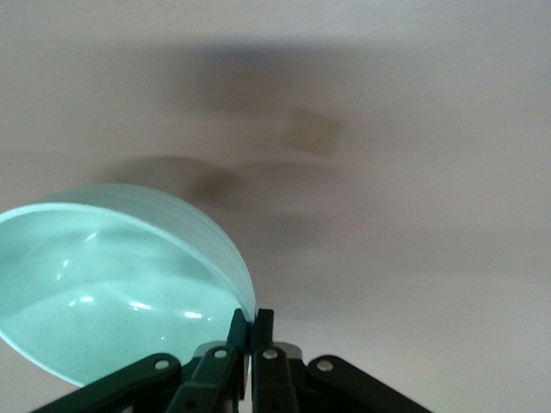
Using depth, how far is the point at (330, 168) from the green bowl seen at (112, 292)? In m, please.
It's about 0.146 meters.
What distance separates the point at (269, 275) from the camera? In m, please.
Looks like 0.251 meters.
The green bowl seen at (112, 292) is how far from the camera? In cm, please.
Roughly 18.7 centimeters.
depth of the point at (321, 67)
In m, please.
The depth is 0.179 meters.
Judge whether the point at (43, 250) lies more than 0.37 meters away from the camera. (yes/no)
No
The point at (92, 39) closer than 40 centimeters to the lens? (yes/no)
Yes
